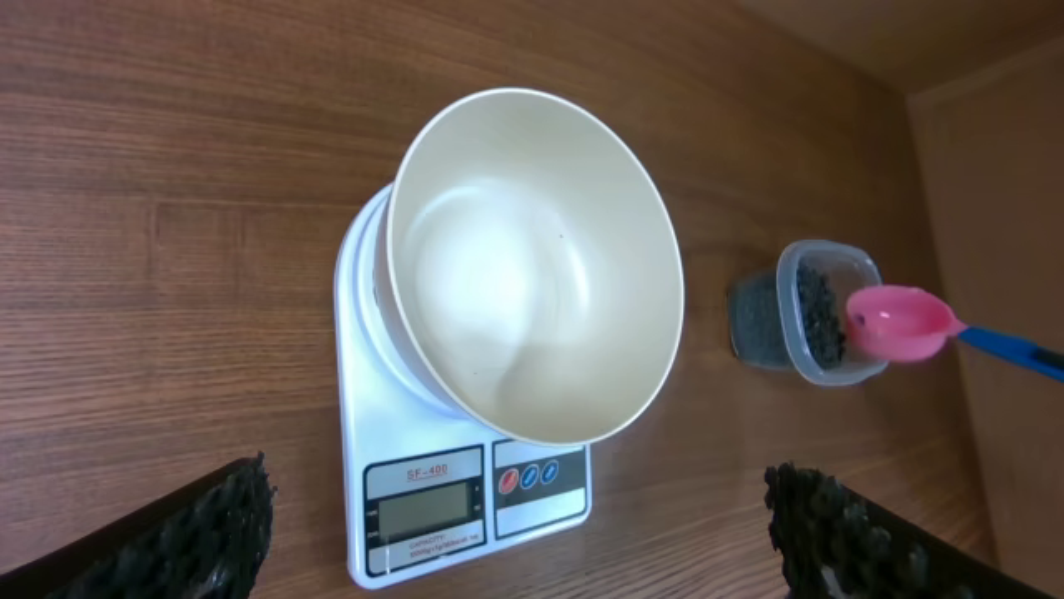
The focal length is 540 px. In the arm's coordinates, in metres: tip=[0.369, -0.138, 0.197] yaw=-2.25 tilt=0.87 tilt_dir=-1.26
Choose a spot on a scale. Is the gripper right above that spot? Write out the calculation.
Scale: at (459, 491)
Where the gripper would land: (300, 451)
Error right in the picture ≈ 0.080 m
Error up in the picture ≈ -0.021 m
Picture right, in the arm's axes = (cos(yaw), sin(yaw)) = (cos(-2.25), sin(-2.25)) = (-0.628, -0.778)
Picture up, in the arm's axes = (-sin(yaw), cos(yaw)) = (0.778, -0.628)
Move = error right · picture right + error up · picture up = 0.080 · (-0.628, -0.778) + (-0.021) · (0.778, -0.628) = (-0.067, -0.049) m
Goal = tip + move = (0.369, -0.138) + (-0.067, -0.049) = (0.302, -0.187) m
Distance to move = √((-0.067)² + (-0.049)²) = 0.083 m
Lined up (within 0.02 m)? 0.083 ≥ 0.02, so no
